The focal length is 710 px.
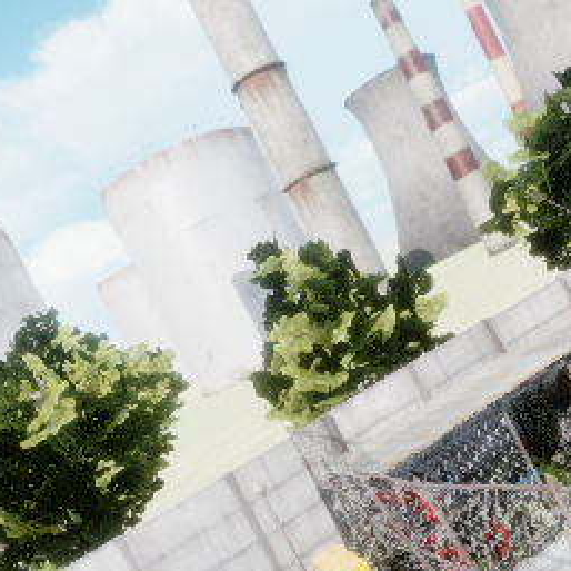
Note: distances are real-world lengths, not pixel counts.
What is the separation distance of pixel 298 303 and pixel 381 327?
104 inches

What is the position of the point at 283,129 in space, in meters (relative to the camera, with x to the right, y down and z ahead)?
(0.15, -14.66, 68.45)

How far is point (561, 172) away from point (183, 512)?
18081 mm

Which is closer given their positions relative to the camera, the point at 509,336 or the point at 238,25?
the point at 509,336

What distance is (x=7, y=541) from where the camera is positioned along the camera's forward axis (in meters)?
20.4

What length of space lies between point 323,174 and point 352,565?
58.0 meters

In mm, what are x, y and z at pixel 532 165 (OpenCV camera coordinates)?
(10186, -4892, 28214)

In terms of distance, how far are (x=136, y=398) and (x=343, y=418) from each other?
587cm

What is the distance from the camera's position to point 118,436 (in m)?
21.4

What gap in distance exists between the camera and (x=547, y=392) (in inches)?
714

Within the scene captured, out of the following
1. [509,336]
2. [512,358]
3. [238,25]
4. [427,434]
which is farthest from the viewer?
[238,25]

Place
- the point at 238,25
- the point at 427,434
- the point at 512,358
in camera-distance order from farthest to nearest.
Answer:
the point at 238,25
the point at 512,358
the point at 427,434

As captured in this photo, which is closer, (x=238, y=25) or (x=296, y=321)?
(x=296, y=321)

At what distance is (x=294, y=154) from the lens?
68444mm

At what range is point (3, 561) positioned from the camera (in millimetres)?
19679

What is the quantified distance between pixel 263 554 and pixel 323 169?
53.7 meters

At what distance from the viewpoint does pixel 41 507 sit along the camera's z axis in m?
18.9

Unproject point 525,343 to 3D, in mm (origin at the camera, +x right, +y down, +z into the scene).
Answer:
(6577, 1593, 18643)

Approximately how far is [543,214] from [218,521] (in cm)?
1649

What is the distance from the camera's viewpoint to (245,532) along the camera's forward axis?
18078mm

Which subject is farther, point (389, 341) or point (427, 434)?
point (389, 341)

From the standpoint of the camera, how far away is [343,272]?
2182 centimetres

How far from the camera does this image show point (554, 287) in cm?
2118
